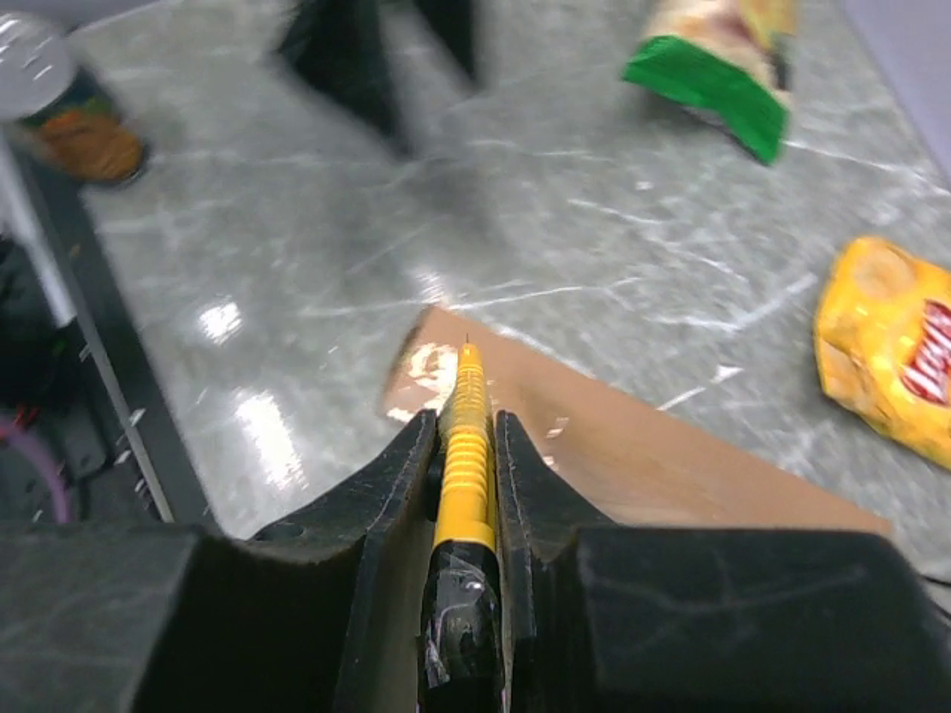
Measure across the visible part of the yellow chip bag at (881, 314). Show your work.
Actual span ≈ 16.6 cm
Endpoints: (881, 239), (881, 434)
Span in the image = 434 - 239 = 195 px
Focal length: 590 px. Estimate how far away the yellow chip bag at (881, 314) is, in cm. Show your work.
Depth = focal length × actual span / span in the image = 590 × 16.6 / 195 = 50.2 cm
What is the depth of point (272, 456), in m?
0.45
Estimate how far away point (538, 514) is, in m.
0.08
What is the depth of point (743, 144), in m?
0.53
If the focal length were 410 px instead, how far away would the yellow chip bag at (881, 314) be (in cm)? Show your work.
Depth = focal length × actual span / span in the image = 410 × 16.6 / 195 = 34.9 cm
